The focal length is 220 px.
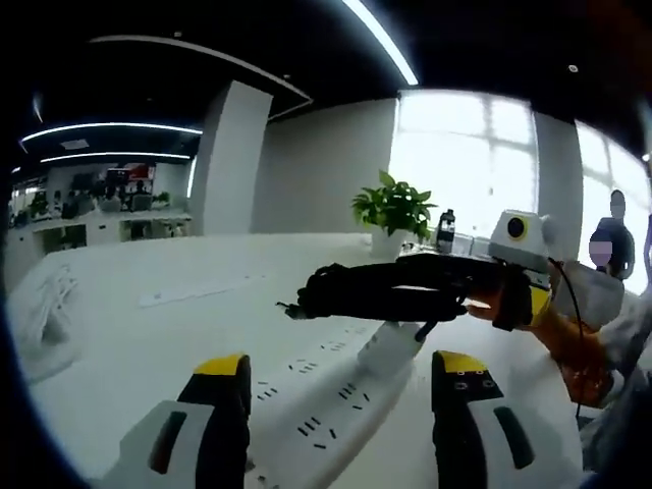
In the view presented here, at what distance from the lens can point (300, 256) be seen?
69.5 centimetres

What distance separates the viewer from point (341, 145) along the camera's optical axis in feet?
8.414

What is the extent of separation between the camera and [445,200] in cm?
206.2

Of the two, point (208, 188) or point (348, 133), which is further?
point (348, 133)

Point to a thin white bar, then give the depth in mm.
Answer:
[199, 293], 312 mm

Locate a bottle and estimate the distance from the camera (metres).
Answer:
(445, 229), 0.770 metres

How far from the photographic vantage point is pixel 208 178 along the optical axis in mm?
2077

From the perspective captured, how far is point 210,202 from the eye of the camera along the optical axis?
7.169 ft

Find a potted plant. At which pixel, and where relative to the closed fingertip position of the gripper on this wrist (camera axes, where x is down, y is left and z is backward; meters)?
(392, 209), offset (-0.241, -0.226, -0.697)

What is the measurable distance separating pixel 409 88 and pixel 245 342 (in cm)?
300.5

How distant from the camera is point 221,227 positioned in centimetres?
239.9

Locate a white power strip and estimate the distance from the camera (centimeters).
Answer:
[326, 418], 11.5 centimeters

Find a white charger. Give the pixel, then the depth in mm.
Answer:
[392,348], 157 mm

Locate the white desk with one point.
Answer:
[122,357]

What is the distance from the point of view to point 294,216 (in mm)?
3091

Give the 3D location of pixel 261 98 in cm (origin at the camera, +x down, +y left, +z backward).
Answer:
(-214.9, 101.2, -219.9)

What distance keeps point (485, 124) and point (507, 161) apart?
482 mm

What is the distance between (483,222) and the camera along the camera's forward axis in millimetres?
1854

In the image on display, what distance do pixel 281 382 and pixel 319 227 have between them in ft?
9.127

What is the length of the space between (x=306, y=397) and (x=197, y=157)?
10.516 feet

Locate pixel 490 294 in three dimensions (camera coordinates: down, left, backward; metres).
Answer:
(0.043, -0.179, -0.201)

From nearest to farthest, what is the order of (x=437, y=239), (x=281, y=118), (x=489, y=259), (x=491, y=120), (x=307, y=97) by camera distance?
1. (x=489, y=259)
2. (x=437, y=239)
3. (x=491, y=120)
4. (x=307, y=97)
5. (x=281, y=118)

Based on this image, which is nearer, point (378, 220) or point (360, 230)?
point (378, 220)
